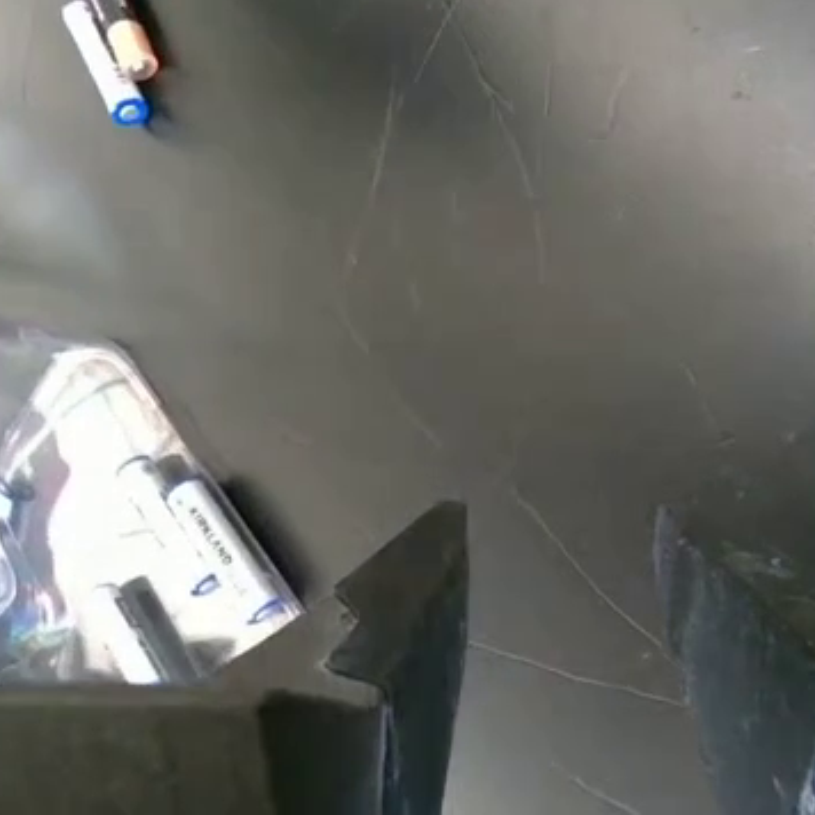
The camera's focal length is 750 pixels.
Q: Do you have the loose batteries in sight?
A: yes
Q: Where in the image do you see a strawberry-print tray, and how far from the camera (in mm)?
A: There isn't a strawberry-print tray in this view.
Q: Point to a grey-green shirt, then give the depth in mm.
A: This image doesn't seem to have a grey-green shirt in it.
